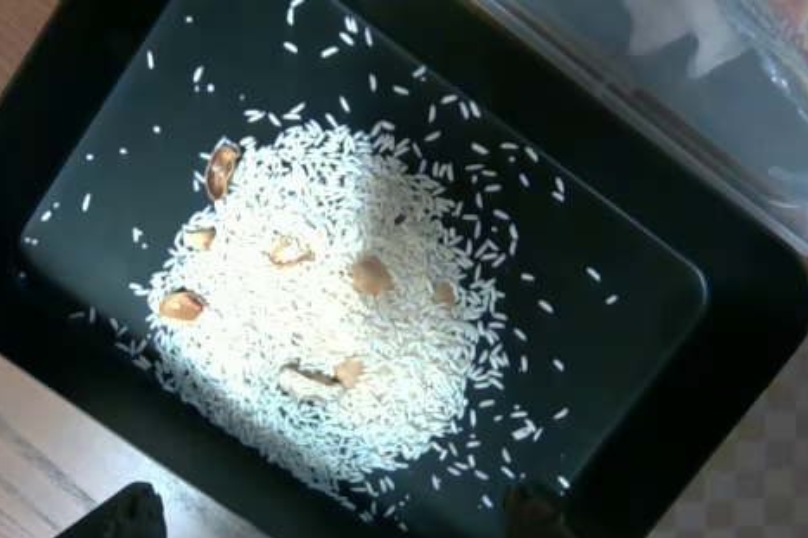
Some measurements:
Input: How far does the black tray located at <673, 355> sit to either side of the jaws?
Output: right 14.4 cm
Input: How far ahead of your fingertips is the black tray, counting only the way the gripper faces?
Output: 13.1 cm
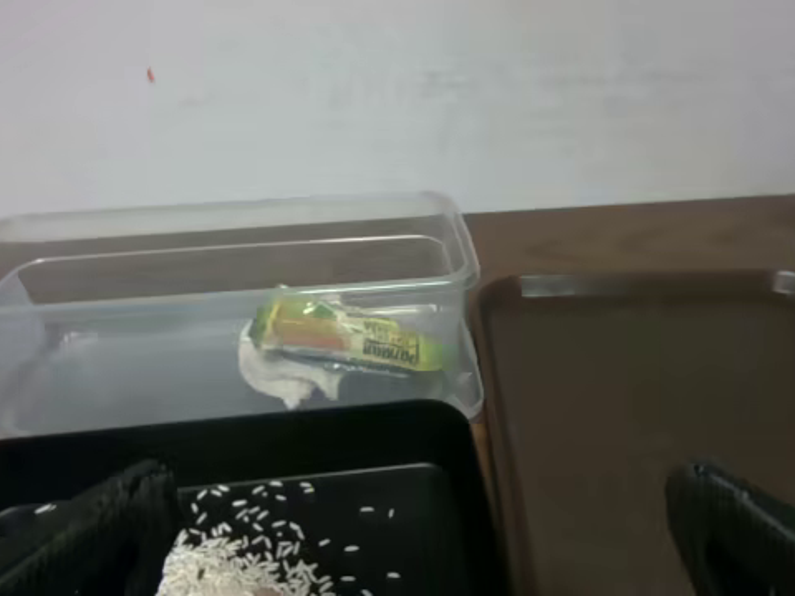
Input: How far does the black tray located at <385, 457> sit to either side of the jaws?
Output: left 2.0 cm
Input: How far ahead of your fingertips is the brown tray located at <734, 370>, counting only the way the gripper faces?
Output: 24.1 cm
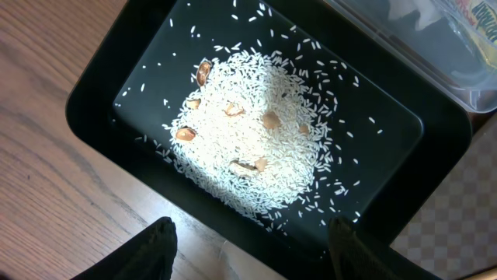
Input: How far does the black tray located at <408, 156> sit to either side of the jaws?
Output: right 14.5 cm
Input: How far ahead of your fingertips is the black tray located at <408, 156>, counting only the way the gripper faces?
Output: 13.0 cm
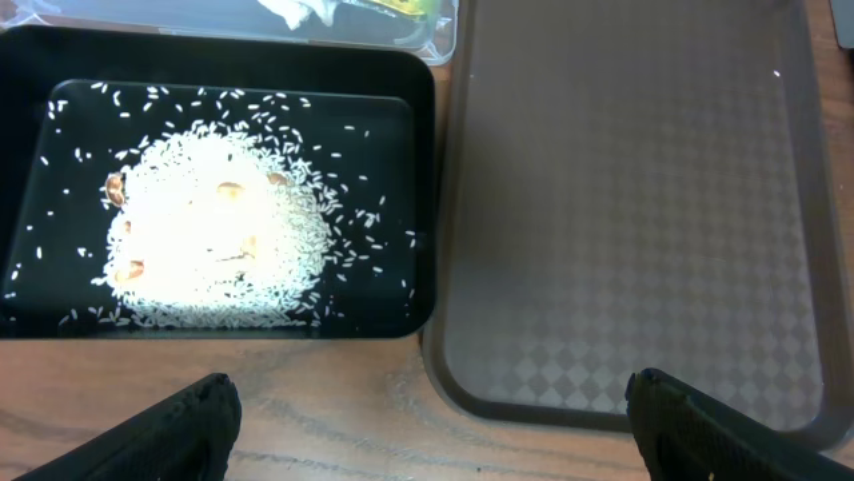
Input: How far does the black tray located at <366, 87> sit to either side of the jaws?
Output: left 4.7 cm
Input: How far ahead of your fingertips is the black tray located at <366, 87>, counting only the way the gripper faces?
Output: 26.2 cm
